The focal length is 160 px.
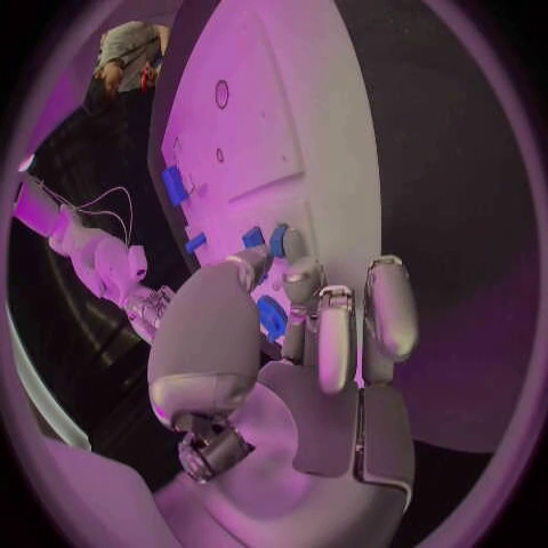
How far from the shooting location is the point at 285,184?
0.383 feet

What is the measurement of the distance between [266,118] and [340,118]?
0.053 meters

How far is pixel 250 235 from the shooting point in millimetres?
148

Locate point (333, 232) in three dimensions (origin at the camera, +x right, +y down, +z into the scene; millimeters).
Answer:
(44, -26, 110)

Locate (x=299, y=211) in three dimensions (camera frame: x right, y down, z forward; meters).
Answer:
(0.019, -0.039, 0.115)

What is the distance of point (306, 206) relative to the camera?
0.366ft

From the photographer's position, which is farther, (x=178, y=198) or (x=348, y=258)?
(x=178, y=198)

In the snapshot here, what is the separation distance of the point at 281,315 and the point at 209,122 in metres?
0.211

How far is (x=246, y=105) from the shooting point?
0.092 metres

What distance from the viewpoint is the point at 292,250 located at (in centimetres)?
12.1

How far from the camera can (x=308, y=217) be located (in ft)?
0.376

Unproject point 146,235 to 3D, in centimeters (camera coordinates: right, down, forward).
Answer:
(-51.5, -12.3, 47.8)

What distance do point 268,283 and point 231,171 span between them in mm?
123

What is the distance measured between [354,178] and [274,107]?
0.220 ft

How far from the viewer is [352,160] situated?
0.078 meters

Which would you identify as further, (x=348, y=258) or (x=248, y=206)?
(x=248, y=206)

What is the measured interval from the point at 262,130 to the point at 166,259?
0.634 m

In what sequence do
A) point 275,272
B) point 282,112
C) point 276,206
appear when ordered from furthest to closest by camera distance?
point 275,272
point 276,206
point 282,112

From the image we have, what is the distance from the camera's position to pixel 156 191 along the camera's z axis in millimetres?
456

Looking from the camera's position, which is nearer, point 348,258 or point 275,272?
point 348,258

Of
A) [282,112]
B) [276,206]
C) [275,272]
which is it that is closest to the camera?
[282,112]

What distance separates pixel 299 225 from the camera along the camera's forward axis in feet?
0.398

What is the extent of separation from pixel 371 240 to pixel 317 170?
0.053m
